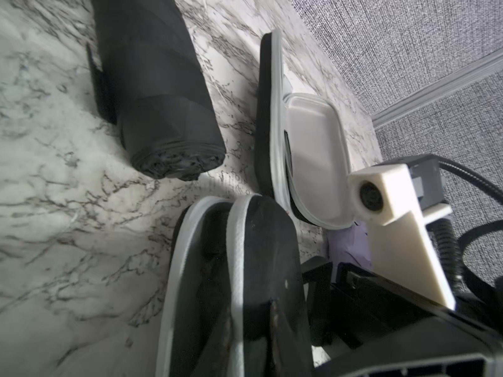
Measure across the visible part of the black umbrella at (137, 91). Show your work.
True span ≈ 6.2 cm
Edge pixels: (97, 104), (202, 72)
Span in pixels = √((202 - 97)² + (104 - 72)²) = 110 px
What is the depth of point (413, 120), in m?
0.719
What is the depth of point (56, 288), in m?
0.086
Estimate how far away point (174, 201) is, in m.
0.132
